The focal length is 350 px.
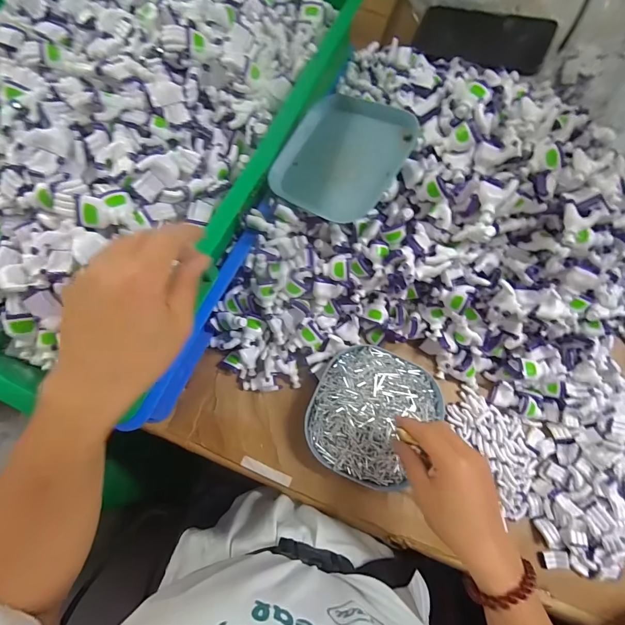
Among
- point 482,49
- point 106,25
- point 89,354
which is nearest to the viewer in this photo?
point 89,354

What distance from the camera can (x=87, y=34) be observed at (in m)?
0.39

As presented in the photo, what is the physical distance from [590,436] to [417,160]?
368 mm

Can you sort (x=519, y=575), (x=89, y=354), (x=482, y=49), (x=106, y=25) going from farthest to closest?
(x=482, y=49), (x=106, y=25), (x=519, y=575), (x=89, y=354)

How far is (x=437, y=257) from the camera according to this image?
0.36 metres

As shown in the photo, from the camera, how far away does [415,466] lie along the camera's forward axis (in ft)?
1.03

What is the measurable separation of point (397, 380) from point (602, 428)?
0.24 m

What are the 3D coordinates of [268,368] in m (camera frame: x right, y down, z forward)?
(-0.050, 0.064, 0.401)

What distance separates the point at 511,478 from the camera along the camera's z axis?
0.40m

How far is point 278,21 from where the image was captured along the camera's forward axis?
1.308 ft

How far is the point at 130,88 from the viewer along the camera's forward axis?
0.34m

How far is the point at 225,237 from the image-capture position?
397 millimetres

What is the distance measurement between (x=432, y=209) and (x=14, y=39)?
47.8cm

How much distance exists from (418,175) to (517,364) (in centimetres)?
24.9

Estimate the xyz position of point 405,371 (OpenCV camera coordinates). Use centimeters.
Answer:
(10.6, 6.8, 40.1)

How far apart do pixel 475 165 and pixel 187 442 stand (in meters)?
0.44

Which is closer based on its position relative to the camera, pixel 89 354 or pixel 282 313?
pixel 89 354

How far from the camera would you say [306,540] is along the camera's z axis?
0.35 meters

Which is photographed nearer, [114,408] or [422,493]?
[114,408]

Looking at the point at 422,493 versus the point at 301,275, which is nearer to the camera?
the point at 422,493

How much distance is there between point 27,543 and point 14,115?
340 millimetres

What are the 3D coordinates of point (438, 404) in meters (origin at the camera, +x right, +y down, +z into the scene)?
(0.145, 0.106, 0.403)

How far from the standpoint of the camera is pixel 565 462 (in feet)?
1.34
